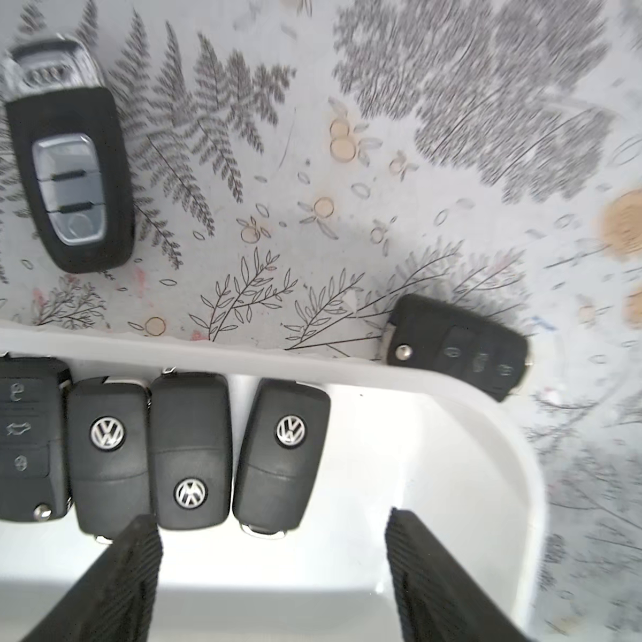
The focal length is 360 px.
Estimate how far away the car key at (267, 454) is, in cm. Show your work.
Physical size: about 3.4 cm
Edges: (240, 448), (318, 467)
Size in pixels = sqrt((318 - 240)^2 + (467 - 448)^2) = 80 px
Distance = focal length * physical size / size in pixels = 360 * 3.4 / 80 = 15.3 cm
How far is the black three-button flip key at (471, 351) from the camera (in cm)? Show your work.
Physical size: about 6.4 cm
Edges: (389, 324), (526, 370)
Size in pixels = sqrt((526 - 389)^2 + (370 - 324)^2) = 145 px
Distance = focal length * physical size / size in pixels = 360 * 6.4 / 145 = 15.9 cm
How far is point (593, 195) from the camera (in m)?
0.164
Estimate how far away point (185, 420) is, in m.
0.146
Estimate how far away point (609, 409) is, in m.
0.181
